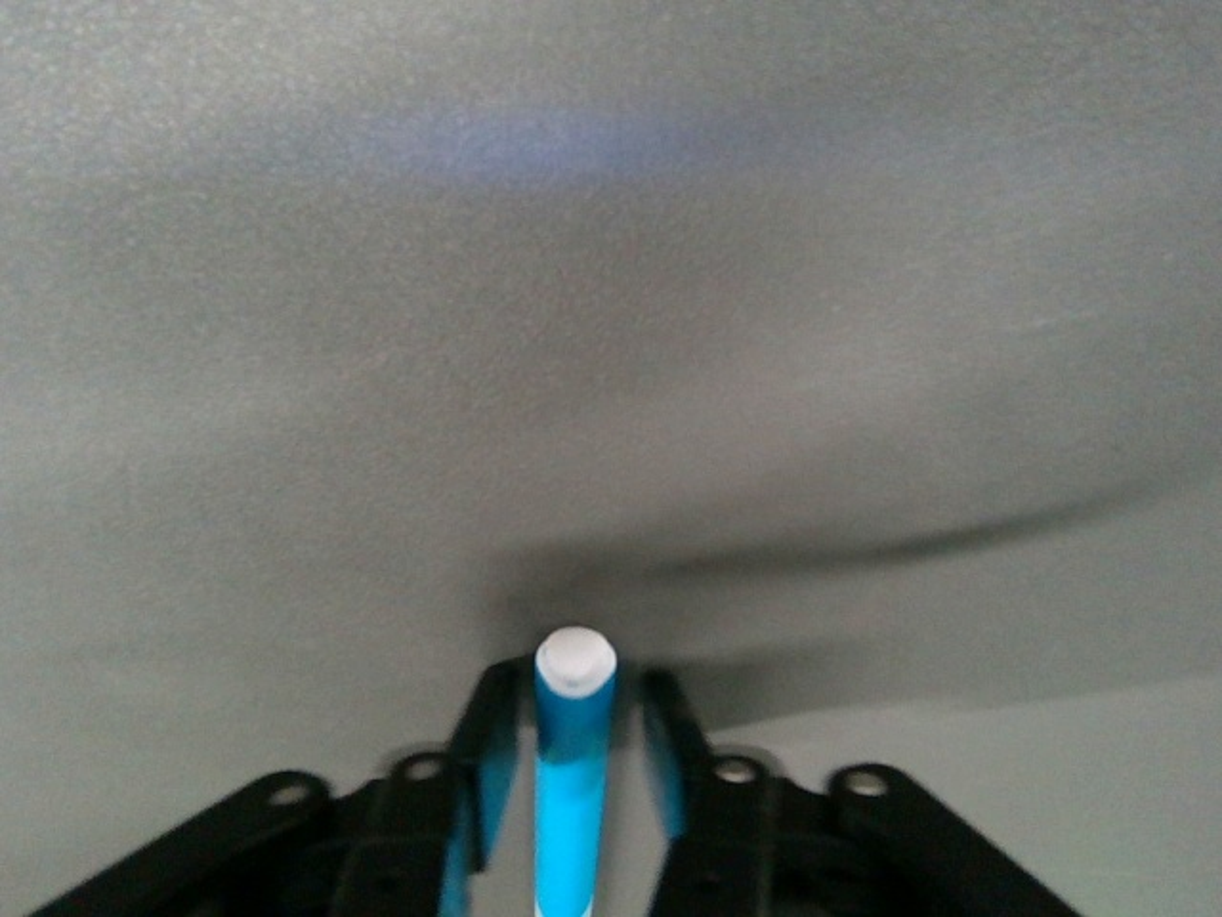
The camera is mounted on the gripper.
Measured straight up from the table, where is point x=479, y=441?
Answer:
0 millimetres
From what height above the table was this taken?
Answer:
100 millimetres
